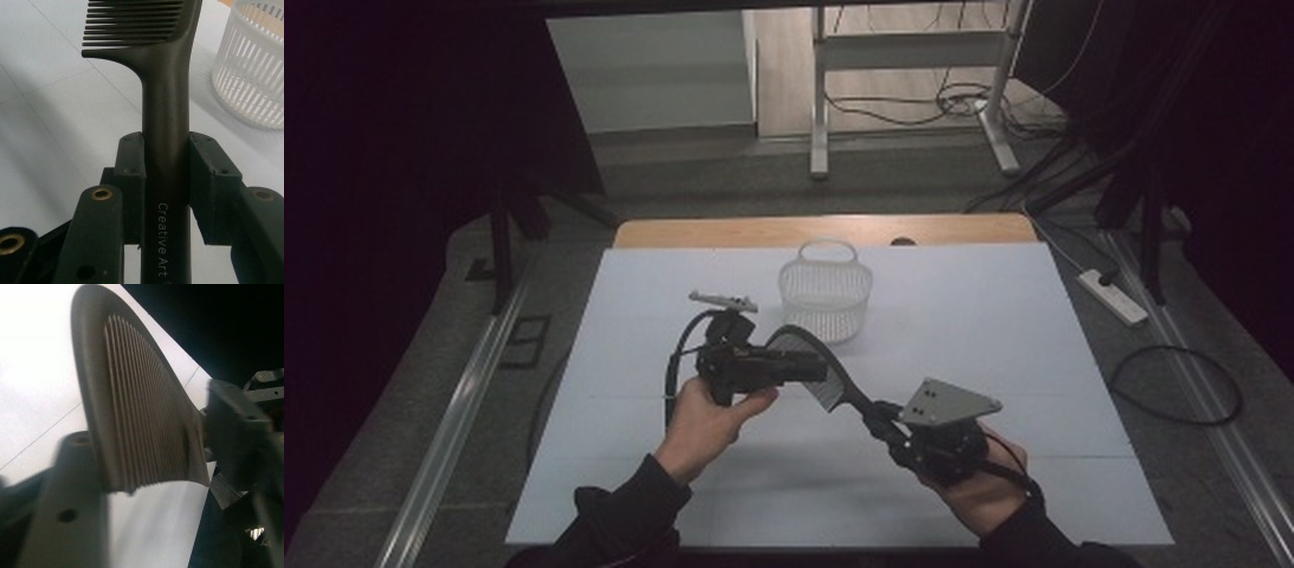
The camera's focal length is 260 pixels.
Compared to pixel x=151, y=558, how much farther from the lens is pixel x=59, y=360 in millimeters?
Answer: Looks like 58 mm.
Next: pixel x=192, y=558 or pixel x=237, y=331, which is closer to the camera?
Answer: The nearer one is pixel x=192, y=558.
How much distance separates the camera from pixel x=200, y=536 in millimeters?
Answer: Somewhere near 300 mm.
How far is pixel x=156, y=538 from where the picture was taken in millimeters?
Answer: The camera is 264 mm from pixel x=156, y=538.
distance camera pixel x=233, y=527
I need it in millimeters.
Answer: Around 339 mm.
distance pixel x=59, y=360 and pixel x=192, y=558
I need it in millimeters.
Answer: Somewhere around 271 mm.
